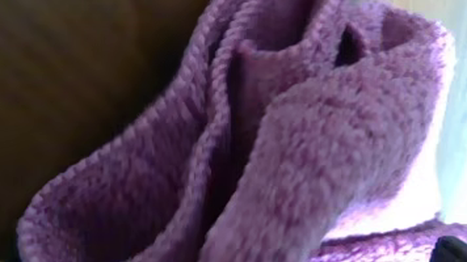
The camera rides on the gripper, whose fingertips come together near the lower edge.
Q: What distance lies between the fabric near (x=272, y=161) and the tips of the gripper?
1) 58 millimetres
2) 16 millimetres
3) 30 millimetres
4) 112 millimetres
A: 3) 30 millimetres
